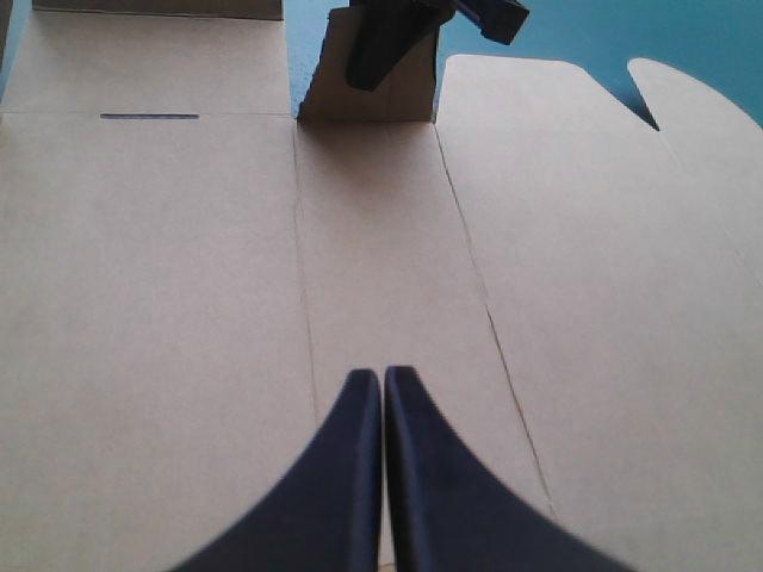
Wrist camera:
| lateral correction for the box at column 180, row 274 | left |
| gripper advance to level with the box at column 180, row 274 (centimetres) | 21.2 |
